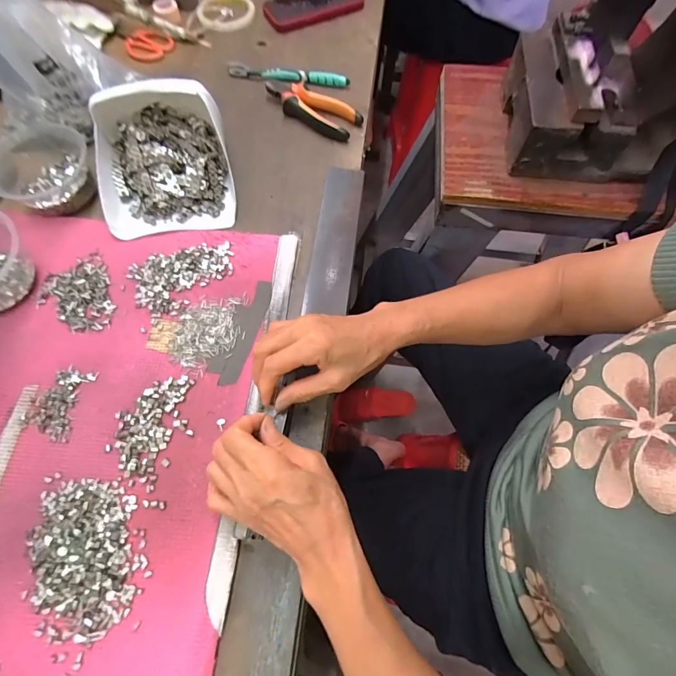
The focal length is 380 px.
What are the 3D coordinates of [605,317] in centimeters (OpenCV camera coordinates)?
(24.0, -1.9, 33.9)

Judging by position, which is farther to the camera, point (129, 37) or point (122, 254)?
point (129, 37)

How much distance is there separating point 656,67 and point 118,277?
2.416 ft

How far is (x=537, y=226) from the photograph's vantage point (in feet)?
1.870

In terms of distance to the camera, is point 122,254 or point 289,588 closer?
point 289,588

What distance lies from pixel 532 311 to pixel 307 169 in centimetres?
33.9

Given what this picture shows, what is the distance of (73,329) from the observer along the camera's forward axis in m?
0.399

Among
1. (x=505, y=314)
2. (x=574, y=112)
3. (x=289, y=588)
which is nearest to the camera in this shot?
(x=289, y=588)

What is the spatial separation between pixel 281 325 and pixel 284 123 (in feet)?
1.157

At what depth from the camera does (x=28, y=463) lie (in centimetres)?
34.7

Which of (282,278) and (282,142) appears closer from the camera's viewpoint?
(282,278)

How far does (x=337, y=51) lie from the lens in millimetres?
622

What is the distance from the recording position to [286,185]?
50.4 centimetres

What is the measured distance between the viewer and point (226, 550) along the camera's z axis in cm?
32.0

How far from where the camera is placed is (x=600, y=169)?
20.58 inches

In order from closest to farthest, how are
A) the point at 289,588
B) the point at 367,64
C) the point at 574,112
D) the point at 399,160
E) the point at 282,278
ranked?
the point at 289,588 < the point at 282,278 < the point at 574,112 < the point at 367,64 < the point at 399,160

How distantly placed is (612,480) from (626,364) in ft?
0.272

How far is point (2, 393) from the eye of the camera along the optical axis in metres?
0.374

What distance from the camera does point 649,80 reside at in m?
0.522

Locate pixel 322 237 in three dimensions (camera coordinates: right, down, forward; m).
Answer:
(-0.018, -0.120, 0.454)

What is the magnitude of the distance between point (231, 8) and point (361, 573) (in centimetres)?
86.4

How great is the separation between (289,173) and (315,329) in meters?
0.294

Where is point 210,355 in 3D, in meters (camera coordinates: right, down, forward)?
(-0.131, 0.018, 0.389)
